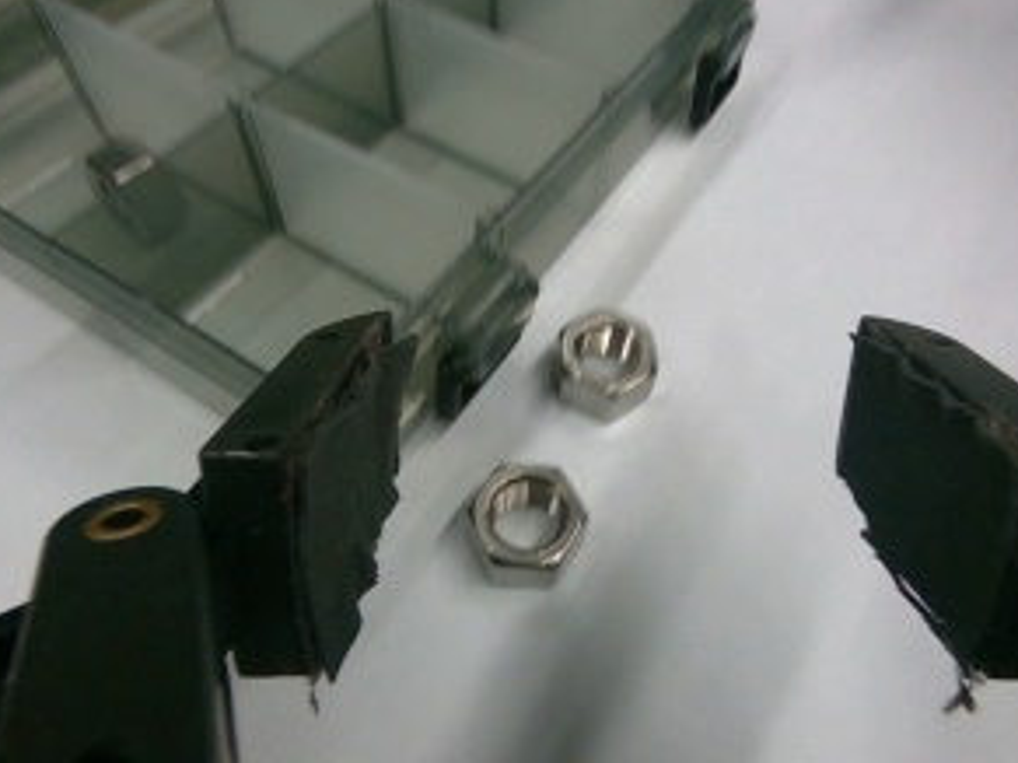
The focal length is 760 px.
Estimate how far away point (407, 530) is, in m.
0.152
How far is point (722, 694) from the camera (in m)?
0.139
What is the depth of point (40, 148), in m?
0.198
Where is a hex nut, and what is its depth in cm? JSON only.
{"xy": [522, 488], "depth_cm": 14.9}
